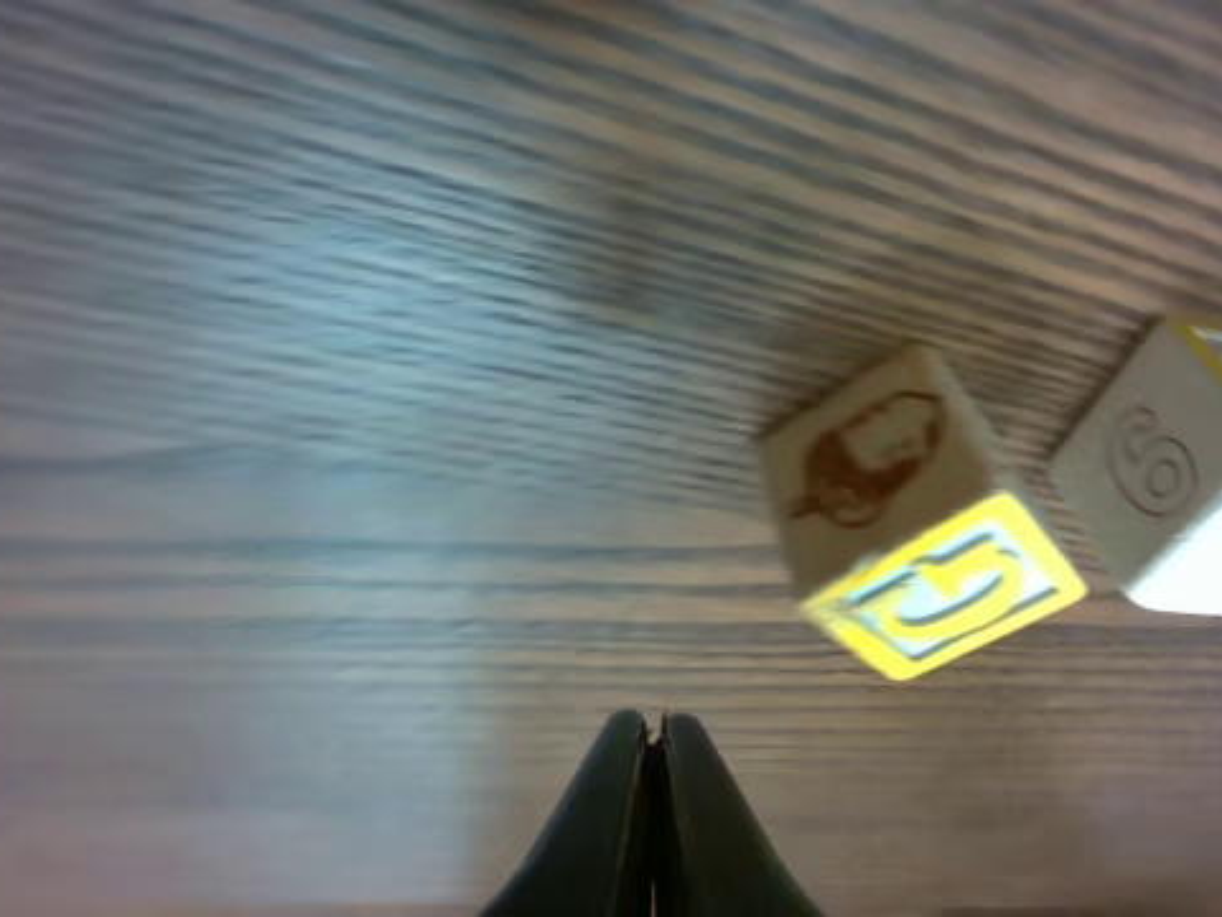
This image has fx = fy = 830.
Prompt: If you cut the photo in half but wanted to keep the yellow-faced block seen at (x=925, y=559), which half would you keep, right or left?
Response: Right

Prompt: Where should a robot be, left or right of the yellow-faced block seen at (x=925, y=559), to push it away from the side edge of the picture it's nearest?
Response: Right

